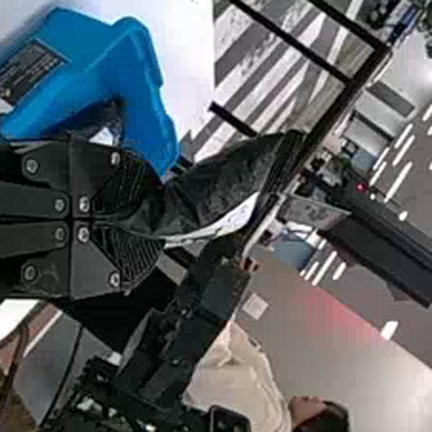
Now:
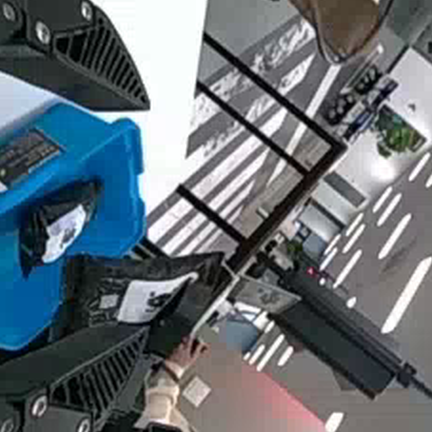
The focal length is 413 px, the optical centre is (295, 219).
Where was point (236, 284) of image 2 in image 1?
[283, 203]
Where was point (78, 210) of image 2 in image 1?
[104, 133]
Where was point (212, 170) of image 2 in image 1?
[251, 90]
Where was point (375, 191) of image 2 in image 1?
[425, 98]
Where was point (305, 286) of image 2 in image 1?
[354, 201]
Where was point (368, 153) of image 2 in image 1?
[416, 58]
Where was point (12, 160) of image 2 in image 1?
[15, 78]
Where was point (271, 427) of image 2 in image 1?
[328, 335]
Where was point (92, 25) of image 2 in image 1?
out of view
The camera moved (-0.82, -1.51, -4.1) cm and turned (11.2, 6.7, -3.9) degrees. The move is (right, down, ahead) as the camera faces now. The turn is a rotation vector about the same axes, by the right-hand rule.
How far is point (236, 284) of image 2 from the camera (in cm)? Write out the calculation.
Match in image 1: (283, 203)
Lens distortion: small
Without the rotation = (283, 203) rotated by (-11.2, -6.7, 3.9) degrees = (232, 282)
Parallax in x = 232 - 236 = -4 px, too small to triangulate
Depth ≈ 154.9 cm
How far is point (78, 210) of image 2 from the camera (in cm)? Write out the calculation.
Match in image 1: (104, 133)
Lens distortion: small
Without the rotation = (104, 133) rotated by (-11.2, -6.7, 3.9) degrees = (51, 197)
Parallax in x = 51 - 78 = -27 px
Pixels from centre = 51 - 295 = -244 px
Depth = (focal length · move right - pixels from centre · move ahead) / parallax = (413 · (-0.82) - (-244) · (-4.1)) / (-27) = (-338.66 - 1000.4) / (-27) = -1339.06 / (-27) = 49.6 cm
